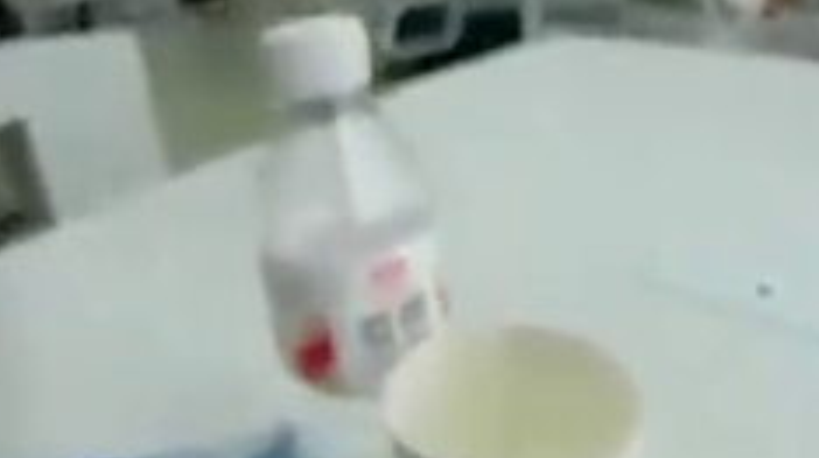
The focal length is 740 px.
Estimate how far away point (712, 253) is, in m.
0.395
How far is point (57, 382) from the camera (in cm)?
38.9
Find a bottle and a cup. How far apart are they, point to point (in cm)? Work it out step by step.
Bottle: at (355, 277), depth ≈ 21.8 cm
Cup: at (516, 421), depth ≈ 20.0 cm
Offset in the image plane ≈ 6.0 cm
Depth offset = 21.8 − 20.0 = 1.8 cm
Total distance = √(offset in the image plane² + depth offset²) = √(6.0² + 1.8²) = 6.3 cm
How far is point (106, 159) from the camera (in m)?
2.070
